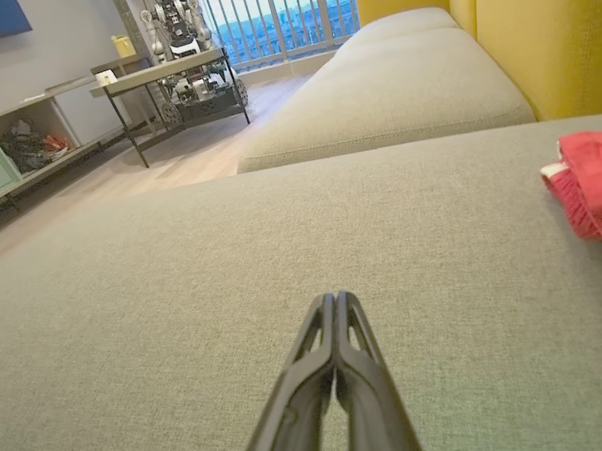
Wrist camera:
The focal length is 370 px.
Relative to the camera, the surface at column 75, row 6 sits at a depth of 314.2 cm.
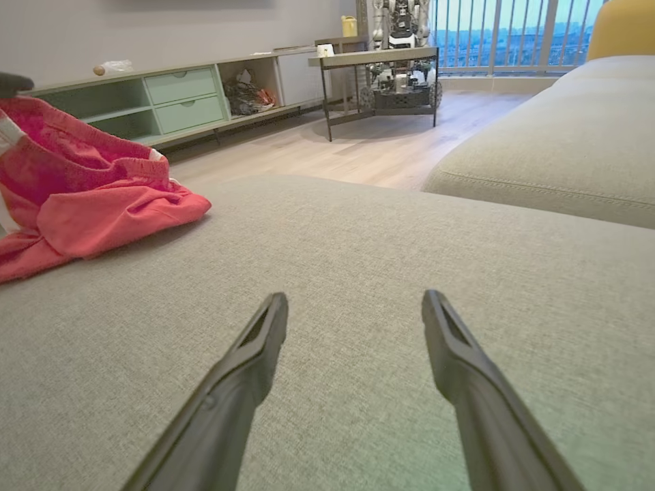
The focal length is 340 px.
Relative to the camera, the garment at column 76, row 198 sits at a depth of 31.5 cm.
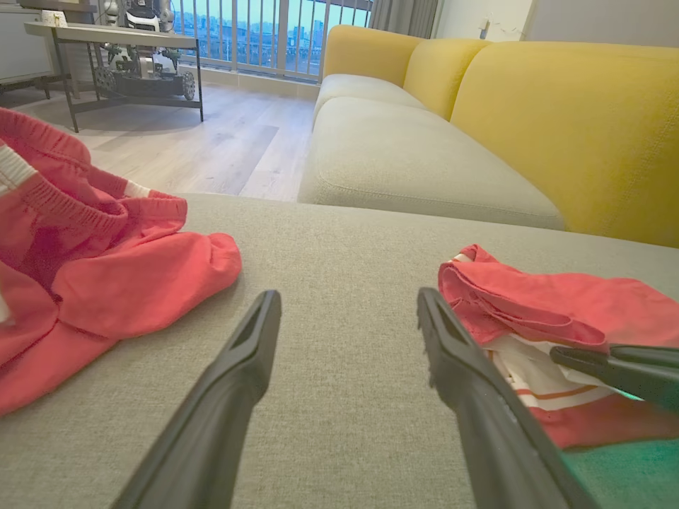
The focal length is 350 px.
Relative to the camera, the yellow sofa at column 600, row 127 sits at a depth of 71.6 cm.
